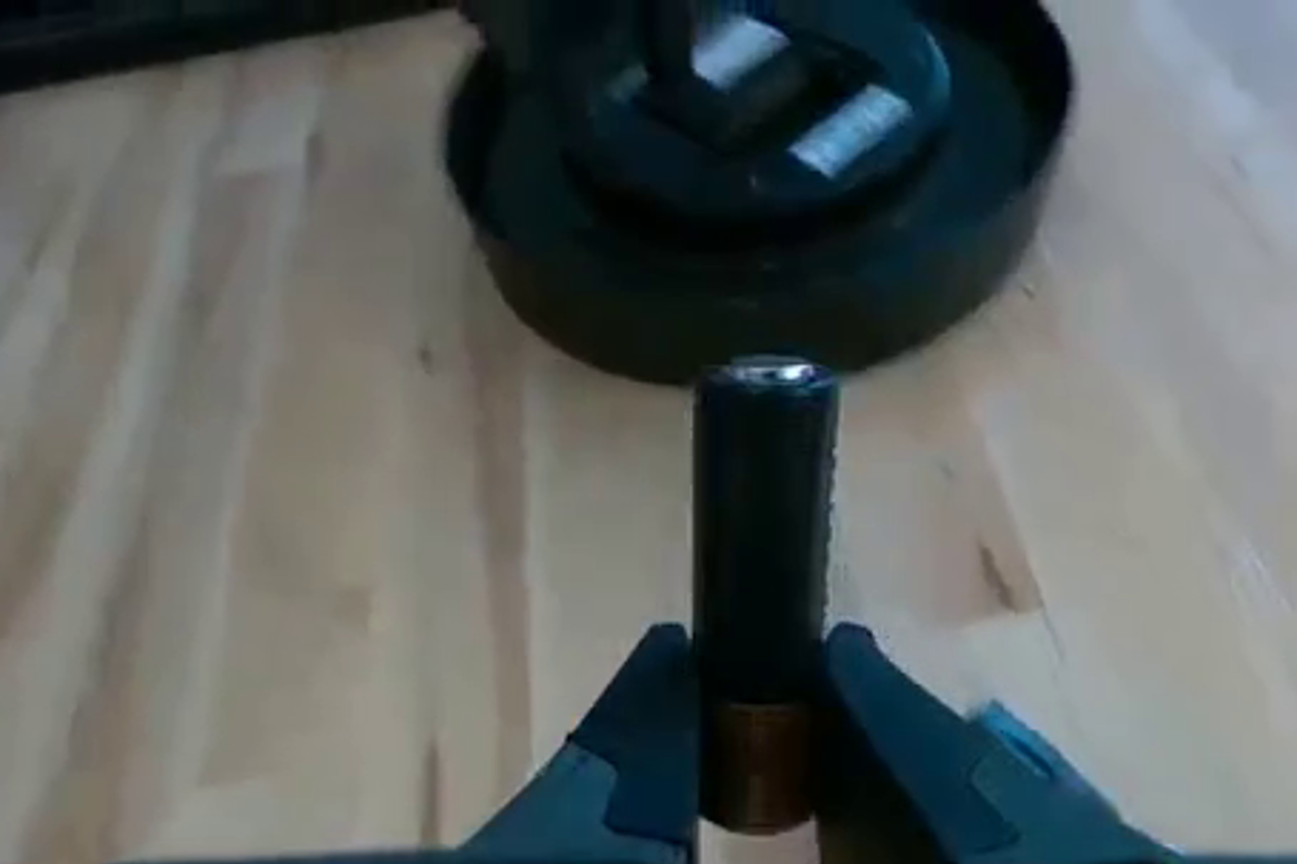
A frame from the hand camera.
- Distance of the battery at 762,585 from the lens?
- ~88 mm
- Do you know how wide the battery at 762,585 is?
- ~13 mm
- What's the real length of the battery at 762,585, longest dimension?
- ~46 mm
